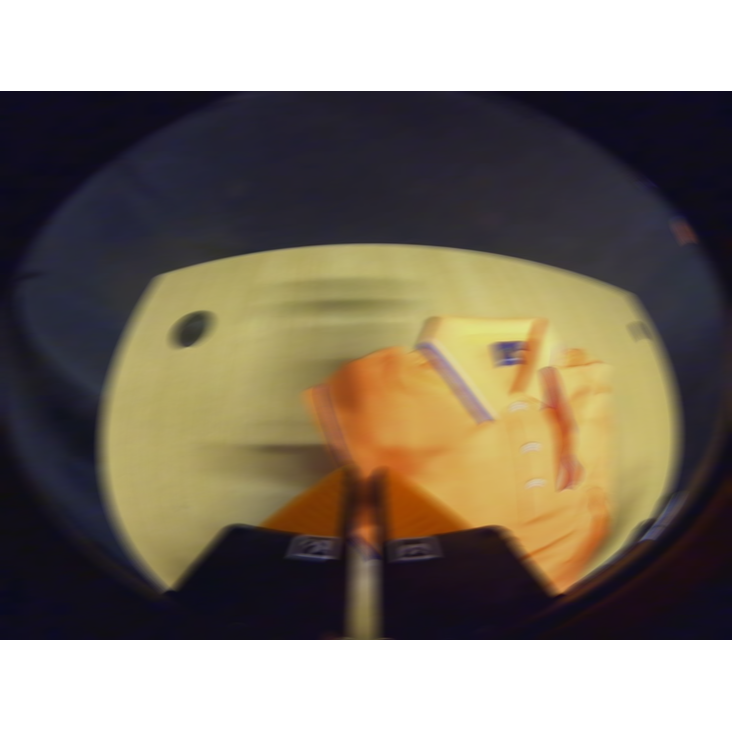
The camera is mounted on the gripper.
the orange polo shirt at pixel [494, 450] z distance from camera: 18.4 cm
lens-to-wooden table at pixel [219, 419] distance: 19.3 cm
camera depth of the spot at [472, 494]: 16.5 cm
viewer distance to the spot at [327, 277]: 27.7 cm
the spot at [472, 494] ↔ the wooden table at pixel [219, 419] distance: 23.8 cm
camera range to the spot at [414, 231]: 28.1 cm
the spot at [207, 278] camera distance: 27.8 cm
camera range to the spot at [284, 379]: 21.5 cm
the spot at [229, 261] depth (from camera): 29.4 cm
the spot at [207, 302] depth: 25.8 cm
